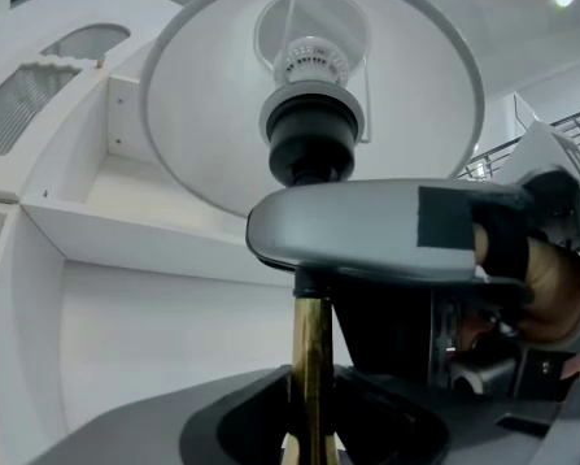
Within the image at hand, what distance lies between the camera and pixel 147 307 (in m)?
0.379

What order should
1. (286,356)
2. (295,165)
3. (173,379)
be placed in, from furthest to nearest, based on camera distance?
(286,356), (173,379), (295,165)

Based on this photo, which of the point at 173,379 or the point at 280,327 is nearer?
the point at 173,379

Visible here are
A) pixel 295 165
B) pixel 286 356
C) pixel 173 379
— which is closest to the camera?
pixel 295 165

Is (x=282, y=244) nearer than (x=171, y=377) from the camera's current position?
Yes

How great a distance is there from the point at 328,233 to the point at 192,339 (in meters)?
0.501

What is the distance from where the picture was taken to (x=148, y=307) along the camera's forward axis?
1.251ft

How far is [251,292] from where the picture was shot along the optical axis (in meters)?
0.549

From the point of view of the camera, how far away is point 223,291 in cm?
50.4

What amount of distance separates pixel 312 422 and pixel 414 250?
0.102 m

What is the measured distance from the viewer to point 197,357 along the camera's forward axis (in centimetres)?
39.2

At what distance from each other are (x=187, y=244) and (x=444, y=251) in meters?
0.345

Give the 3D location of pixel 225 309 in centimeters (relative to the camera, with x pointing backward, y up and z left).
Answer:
(-48.5, -20.1, 17.7)

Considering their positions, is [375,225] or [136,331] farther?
[136,331]

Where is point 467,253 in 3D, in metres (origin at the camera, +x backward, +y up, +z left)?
(-0.039, -0.004, -0.045)

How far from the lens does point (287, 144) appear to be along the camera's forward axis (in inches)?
3.93

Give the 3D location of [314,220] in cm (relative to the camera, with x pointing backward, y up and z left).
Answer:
(-5.7, 0.4, -0.7)

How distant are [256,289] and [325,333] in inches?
19.81

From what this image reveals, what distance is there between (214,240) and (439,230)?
308 millimetres

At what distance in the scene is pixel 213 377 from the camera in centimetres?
38.9

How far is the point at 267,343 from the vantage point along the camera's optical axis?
50.9 centimetres

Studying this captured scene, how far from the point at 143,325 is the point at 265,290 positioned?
1.126 ft

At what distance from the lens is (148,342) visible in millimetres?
347
